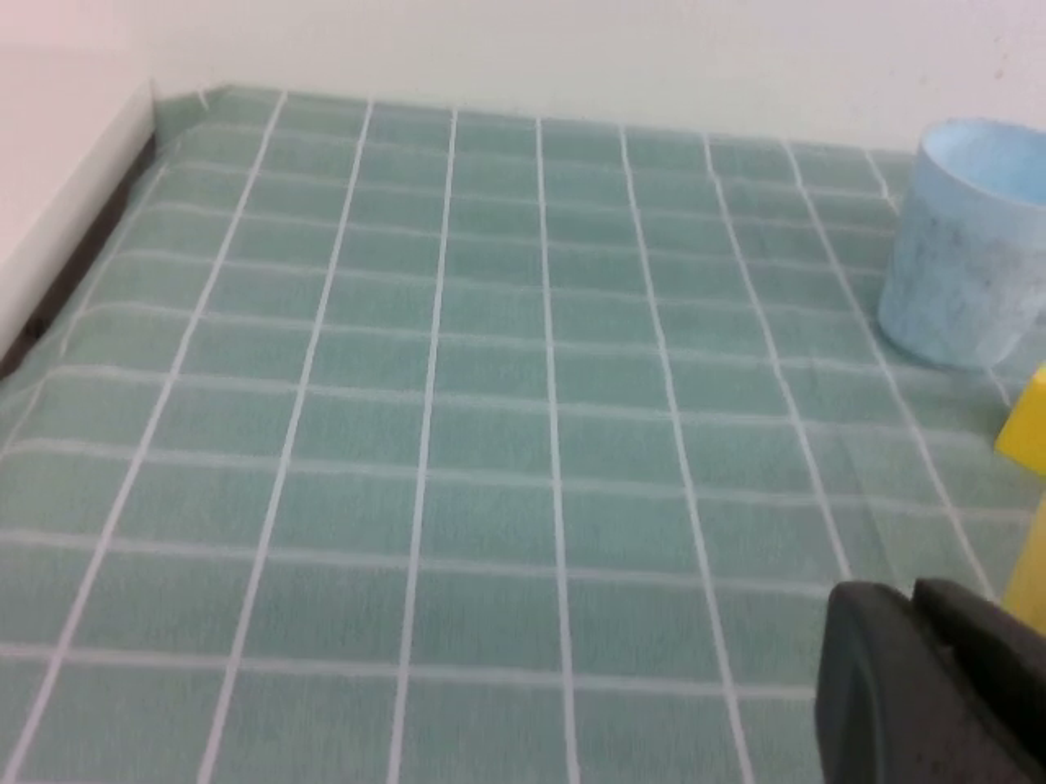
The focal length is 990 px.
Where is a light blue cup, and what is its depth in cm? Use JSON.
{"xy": [978, 244], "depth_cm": 38.3}
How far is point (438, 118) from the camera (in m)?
0.560
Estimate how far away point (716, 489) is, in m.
0.355
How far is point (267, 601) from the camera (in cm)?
29.5
